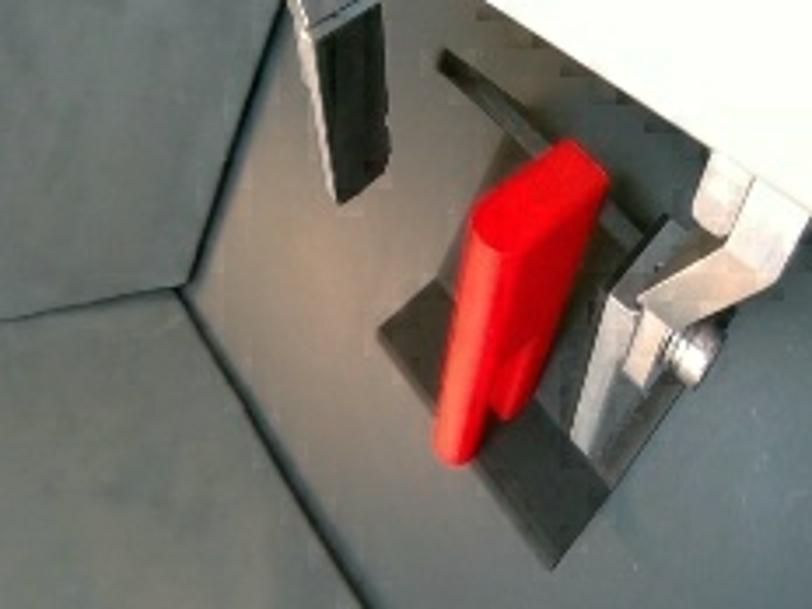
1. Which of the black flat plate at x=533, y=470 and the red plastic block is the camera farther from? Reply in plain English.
It would be the black flat plate.
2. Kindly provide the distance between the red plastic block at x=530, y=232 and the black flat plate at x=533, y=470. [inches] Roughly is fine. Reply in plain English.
~4 inches
